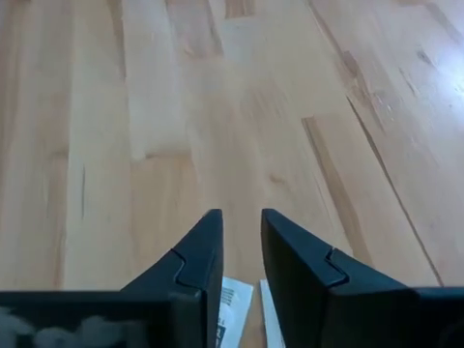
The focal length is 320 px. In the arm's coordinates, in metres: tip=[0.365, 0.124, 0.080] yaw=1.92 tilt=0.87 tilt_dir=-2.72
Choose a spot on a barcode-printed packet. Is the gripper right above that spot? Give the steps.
Barcode-printed packet: at (236, 295)
Spot straight below the gripper: (248, 277)
Offset right in the image: about -0.007 m
Offset up in the image: about -0.010 m
Image right, in the arm's axes = (cos(yaw), sin(yaw)) = (cos(1.92), sin(1.92)) = (-0.342, 0.940)
Image up, in the arm's axes = (-sin(yaw), cos(yaw)) = (-0.940, -0.342)
Move = offset right * image right + offset up * image up = -0.007 * (-0.342, 0.940) + (-0.010) * (-0.940, -0.342) = (0.012, -0.003) m
Goal = tip + move = (0.365, 0.124) + (0.012, -0.003) = (0.377, 0.121) m
Distance to move = sqrt(0.012^2 + (-0.003)^2) = 0.012 m
Lined up (within 0.02 m)? 0.012 < 0.02, so yes
